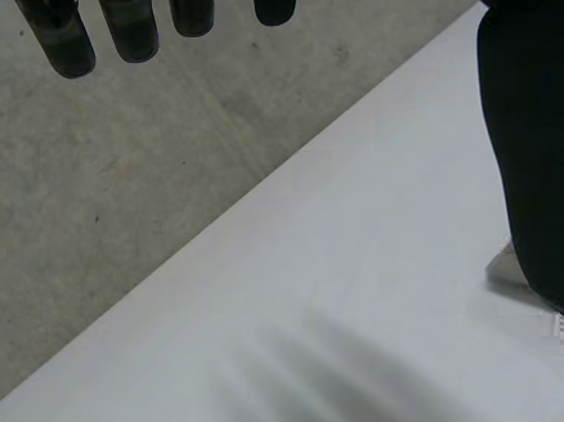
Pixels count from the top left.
How far is the spot at pixel [223, 180] to the spot at pixel [466, 21]?
(1) 45.6 cm (2) 10.4 cm (3) 95.2 cm (4) 21.8 cm
Answer: 1
How far is the spot at pixel [71, 381] to the spot at pixel [390, 220]?
(1) 37.9 cm (2) 65.2 cm
Answer: 1
How far is the spot at pixel [319, 364] to the spot at pixel [180, 382]?
(1) 26.0 cm (2) 49.1 cm (3) 13.8 cm
Answer: 3
Between the spot at pixel [71, 381] and the spot at pixel [180, 382], which is further from where the shot was taken?
(1) the spot at pixel [180, 382] (2) the spot at pixel [71, 381]
Answer: 2
Has the spot at pixel [443, 200] got more than 19 cm of space between it and the camera?
(1) No (2) Yes
Answer: 2
So which is further, the spot at pixel [223, 180] or the spot at pixel [319, 364]?
(1) the spot at pixel [319, 364] (2) the spot at pixel [223, 180]
Answer: 2
Measure how much further back the spot at pixel [466, 21] is relative to the spot at pixel [390, 220].
(1) 53.2 cm (2) 36.6 cm
Answer: 2
